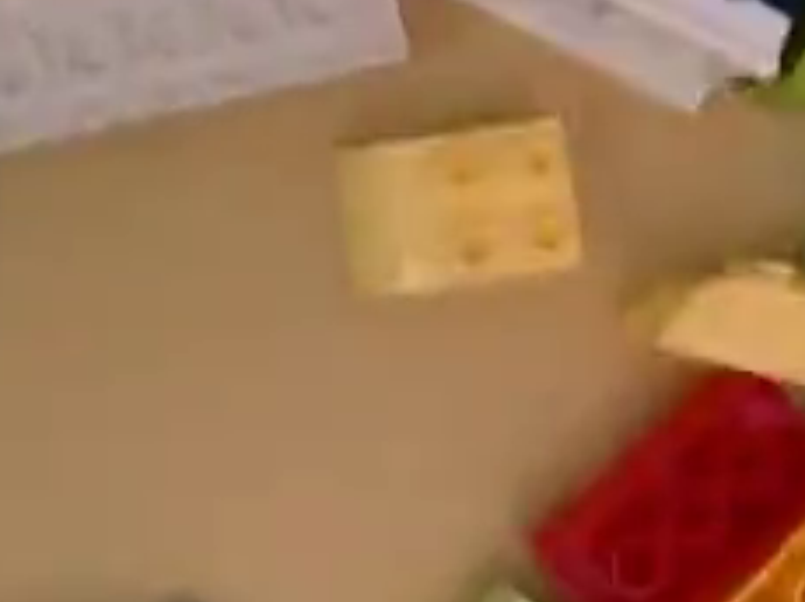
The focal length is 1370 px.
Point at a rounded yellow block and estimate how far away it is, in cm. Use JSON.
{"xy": [764, 327], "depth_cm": 28.7}
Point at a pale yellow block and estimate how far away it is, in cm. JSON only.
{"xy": [467, 208], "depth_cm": 28.7}
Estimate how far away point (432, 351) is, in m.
0.30
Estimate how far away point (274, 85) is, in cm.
29.0
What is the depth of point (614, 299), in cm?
31.3
